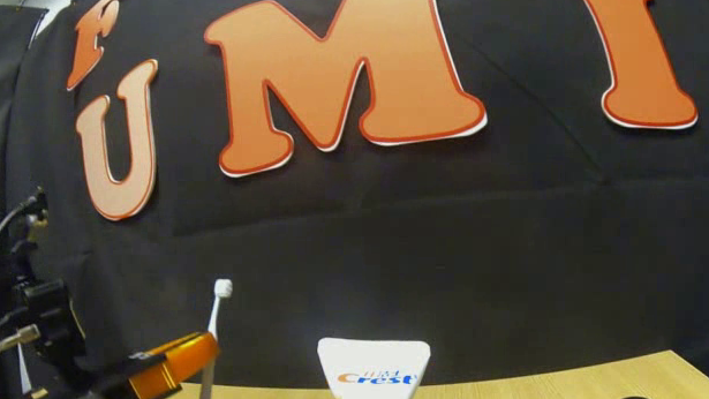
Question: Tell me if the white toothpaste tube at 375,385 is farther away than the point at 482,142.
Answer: No

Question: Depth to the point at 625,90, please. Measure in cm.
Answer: About 34.8 cm

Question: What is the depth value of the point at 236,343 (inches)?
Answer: About 20.9 in

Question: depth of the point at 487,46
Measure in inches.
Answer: About 15.7 in

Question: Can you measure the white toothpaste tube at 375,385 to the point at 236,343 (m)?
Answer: About 0.473 m

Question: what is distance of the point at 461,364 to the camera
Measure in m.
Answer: About 0.424 m

